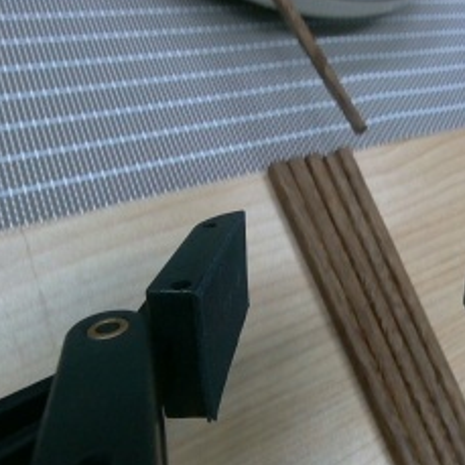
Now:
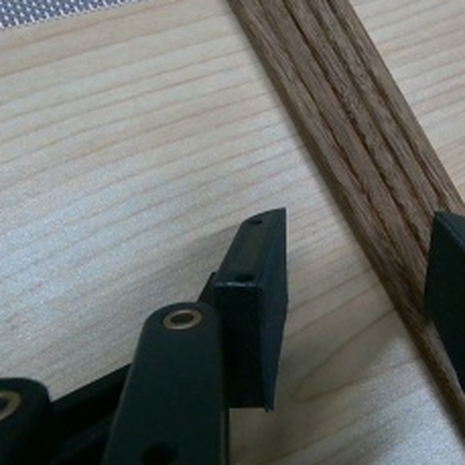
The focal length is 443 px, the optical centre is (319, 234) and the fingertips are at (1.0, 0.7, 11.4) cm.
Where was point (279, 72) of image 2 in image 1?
[316, 261]
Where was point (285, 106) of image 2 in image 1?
[318, 288]
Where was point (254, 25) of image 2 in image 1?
[298, 217]
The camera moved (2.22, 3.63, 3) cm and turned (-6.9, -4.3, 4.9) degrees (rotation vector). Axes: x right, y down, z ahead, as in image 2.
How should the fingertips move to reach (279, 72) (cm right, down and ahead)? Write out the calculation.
In image 1: (316, 261)
Lens distortion: small
Corrected for the turn = (316, 261) rotated by (6.9, 4.3, -4.9) degrees = (349, 206)
Shift in y = 206 - 72 = 134 px
Pixels from centre = 206 - 234 = -28 px
Depth = (focal length * move down - pixels from centre * move ahead) / shift = (443 * 3.63 - (-28) * 3) / 134 = (1608.09 - (-84)) / 134 = 1692.09 / 134 = 12.6 cm
Right of the camera = (x - centre x) * depth / focal length = (279 - 319) * 12.6 / 443 = -1.1 cm
Down from the camera = (y - centre y) * depth / focal length = (72 - 234) * 12.6 / 443 = -4.6 cm
From the fingertips = (right, down, depth) - fingertips = (-1.1, -4.6, 12.6) - (1.0, 0.7, 11.4) = (-2.1, -5.3, 1.2) cm
Between the fingers? no
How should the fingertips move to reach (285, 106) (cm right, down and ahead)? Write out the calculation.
In image 1: (318, 288)
Lens distortion: small
Corrected for the turn = (318, 288) rotated by (6.9, 4.3, -4.9) degrees = (354, 233)
Shift in y = 233 - 106 = 127 px
Pixels from centre = 233 - 234 = -1 px
Depth = (focal length * move down - pixels from centre * move ahead) / shift = (443 * 3.63 - (-1) * 3) / 127 = (1608.09 - (-3)) / 127 = 1611.09 / 127 = 12.7 cm
Right of the camera = (x - centre x) * depth / focal length = (285 - 319) * 12.7 / 443 = -1.0 cm
Down from the camera = (y - centre y) * depth / focal length = (106 - 234) * 12.7 / 443 = -3.7 cm
From the fingertips = (right, down, depth) - fingertips = (-1.0, -3.7, 12.7) - (1.0, 0.7, 11.4) = (-2.0, -4.4, 1.3) cm
Between the fingers? no
